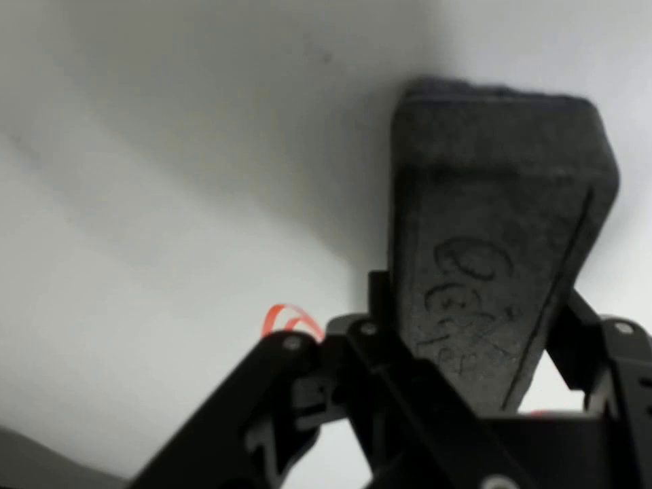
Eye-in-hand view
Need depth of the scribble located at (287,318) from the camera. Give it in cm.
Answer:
Maybe 23.8 cm.
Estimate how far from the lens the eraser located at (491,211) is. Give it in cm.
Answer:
Close to 10.5 cm.
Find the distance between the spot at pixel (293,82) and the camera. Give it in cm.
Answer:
Looks like 14.1 cm.
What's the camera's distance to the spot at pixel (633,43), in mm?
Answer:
Roughly 112 mm from the viewpoint.
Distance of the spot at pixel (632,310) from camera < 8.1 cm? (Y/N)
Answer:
N.
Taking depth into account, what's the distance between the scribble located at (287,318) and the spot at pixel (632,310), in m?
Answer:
0.147 m or so.
